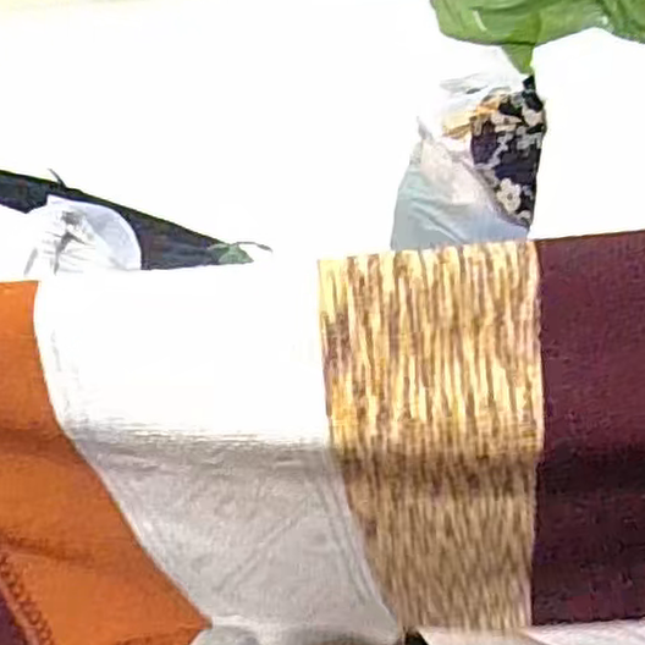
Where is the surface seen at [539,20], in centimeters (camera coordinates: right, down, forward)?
(33.6, -46.7, 131.1)

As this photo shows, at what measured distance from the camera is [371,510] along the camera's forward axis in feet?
0.863

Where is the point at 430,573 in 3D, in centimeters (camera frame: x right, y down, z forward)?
(3.9, 9.0, 29.9)

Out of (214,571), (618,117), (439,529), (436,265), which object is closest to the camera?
(436,265)

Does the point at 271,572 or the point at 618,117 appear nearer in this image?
the point at 271,572

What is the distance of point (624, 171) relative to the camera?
82.1 centimetres

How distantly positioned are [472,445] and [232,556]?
0.350ft

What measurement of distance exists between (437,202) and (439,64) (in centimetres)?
49.0

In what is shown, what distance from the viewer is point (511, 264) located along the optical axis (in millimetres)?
216

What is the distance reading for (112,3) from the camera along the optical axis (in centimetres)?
133.2

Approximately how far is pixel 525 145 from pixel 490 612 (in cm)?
61.6

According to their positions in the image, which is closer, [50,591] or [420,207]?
[50,591]

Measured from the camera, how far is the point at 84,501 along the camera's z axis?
286 millimetres

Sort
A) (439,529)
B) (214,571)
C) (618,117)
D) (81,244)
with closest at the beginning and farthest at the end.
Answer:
(439,529), (214,571), (618,117), (81,244)

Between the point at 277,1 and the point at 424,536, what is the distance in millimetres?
1244

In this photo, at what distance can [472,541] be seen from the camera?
27.3 cm

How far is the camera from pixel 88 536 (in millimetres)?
294

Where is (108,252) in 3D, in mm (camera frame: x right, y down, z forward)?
(-234, -77, 937)

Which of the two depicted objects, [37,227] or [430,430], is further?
[37,227]

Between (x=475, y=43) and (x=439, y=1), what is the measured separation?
0.085 metres

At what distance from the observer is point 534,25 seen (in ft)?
4.302

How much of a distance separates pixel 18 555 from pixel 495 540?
161 millimetres

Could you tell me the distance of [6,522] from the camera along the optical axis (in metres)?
0.277
